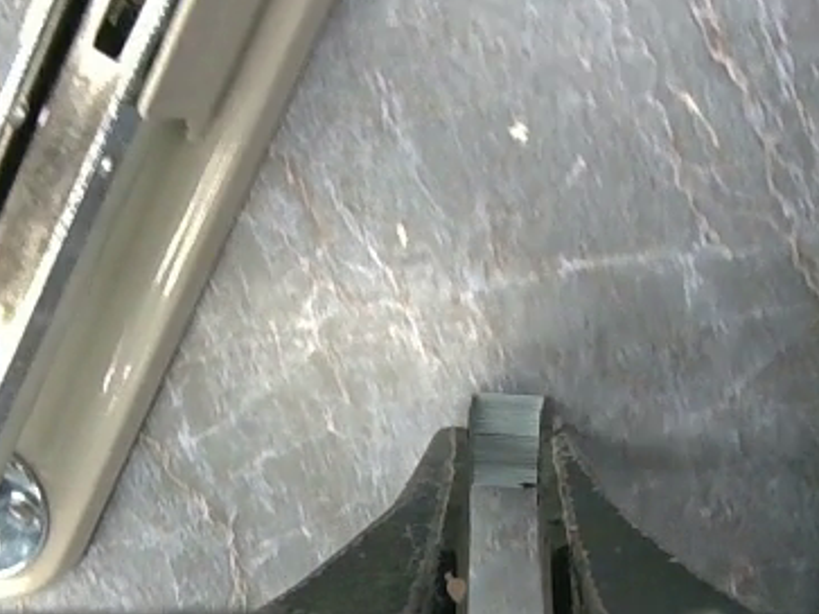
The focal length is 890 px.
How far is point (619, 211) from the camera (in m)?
0.143
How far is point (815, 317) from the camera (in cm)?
14.3
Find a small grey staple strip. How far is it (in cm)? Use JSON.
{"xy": [504, 420], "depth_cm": 15.3}
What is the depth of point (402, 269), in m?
0.150
